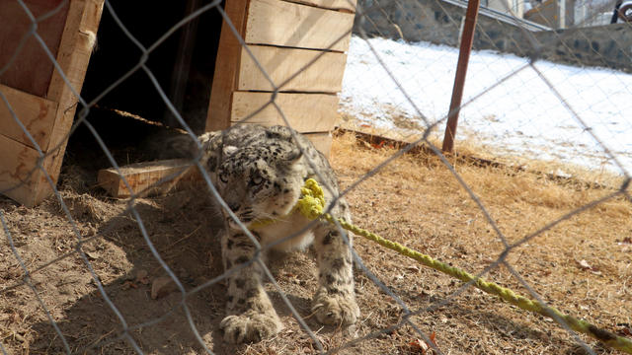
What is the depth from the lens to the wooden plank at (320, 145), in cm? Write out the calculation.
Edges: (303, 135), (332, 135)
Actual size across the line of sight: about 26.5 cm
Size in pixels = 332 - 303 = 29 px
Focal length: about 520 px
Distance from the camera = focal length * actual size / size in pixels = 520 * 26.5 / 29 = 475.2 cm
